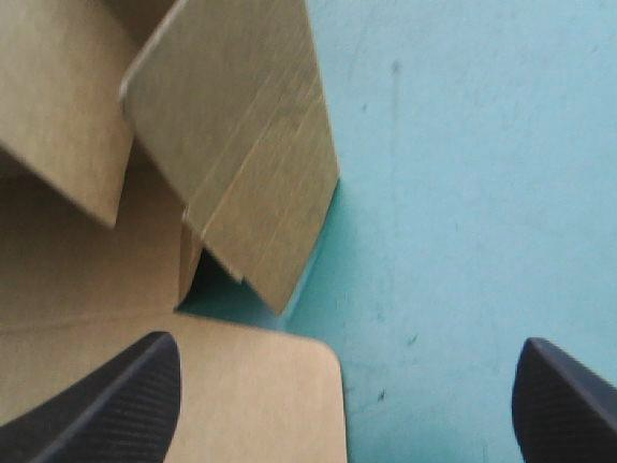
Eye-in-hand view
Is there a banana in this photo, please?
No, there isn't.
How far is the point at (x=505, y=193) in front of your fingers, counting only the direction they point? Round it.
approximately 21 cm
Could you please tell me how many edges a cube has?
Twelve edges.
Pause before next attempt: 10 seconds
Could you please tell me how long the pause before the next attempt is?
The pause before the next attempt is 10 seconds.
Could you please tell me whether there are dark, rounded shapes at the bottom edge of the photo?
Yes, there are dark, rounded shapes at the bottom edge.
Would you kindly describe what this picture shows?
Brown cardboard flaps, apparently from an open box, lie over a blue-green surface scattered with small specks.
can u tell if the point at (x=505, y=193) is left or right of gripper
right
